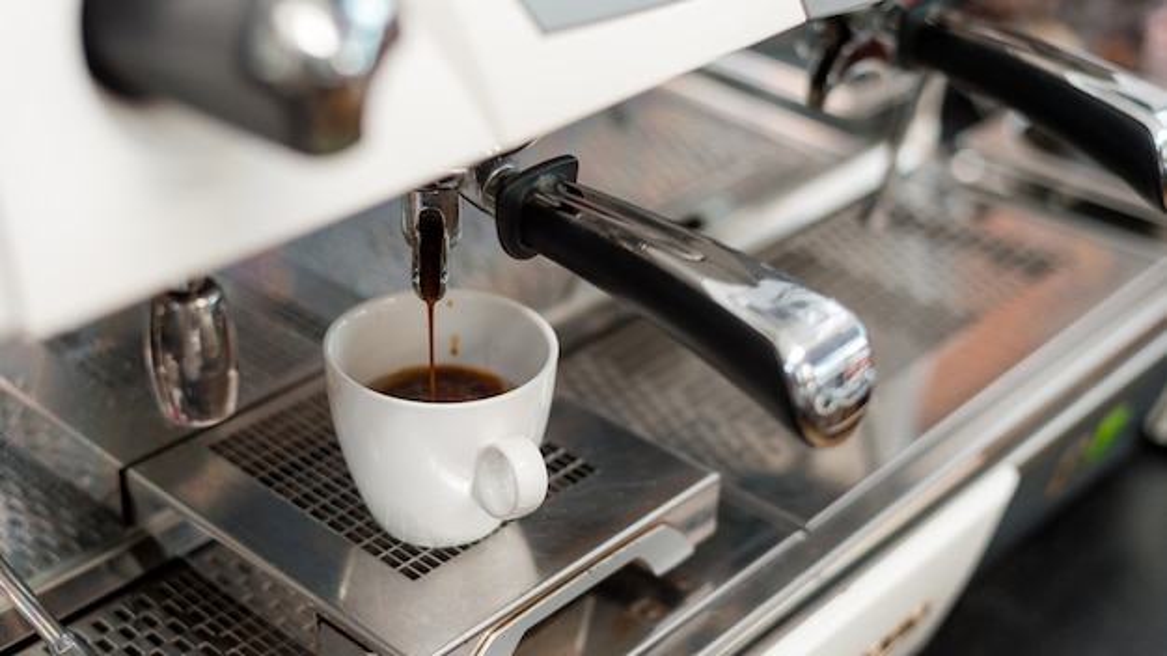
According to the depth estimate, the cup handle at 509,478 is sixty-six centimetres from the camera.
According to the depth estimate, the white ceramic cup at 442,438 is sixty-six centimetres from the camera.
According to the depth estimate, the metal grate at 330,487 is seventy-two centimetres from the camera.
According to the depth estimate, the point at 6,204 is forty-eight centimetres from the camera.
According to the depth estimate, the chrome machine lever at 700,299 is sixty-one centimetres from the camera.
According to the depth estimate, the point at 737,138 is ninety-six centimetres from the camera.
